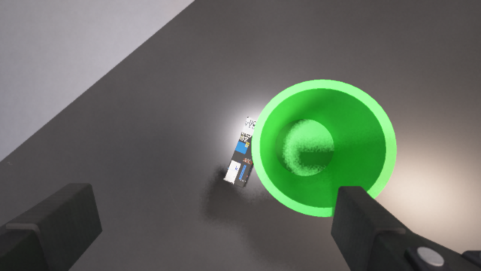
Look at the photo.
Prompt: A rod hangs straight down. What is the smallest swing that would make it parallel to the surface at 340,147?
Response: 3 deg

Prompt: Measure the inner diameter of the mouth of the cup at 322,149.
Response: 5.7 centimeters

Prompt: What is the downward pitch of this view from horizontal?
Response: 77 deg

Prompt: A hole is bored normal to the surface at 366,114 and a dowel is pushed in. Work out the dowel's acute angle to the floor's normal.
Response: 90 deg

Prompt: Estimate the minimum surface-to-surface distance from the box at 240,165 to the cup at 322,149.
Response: 0.8 centimeters

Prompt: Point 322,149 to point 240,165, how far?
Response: 7.6 centimeters

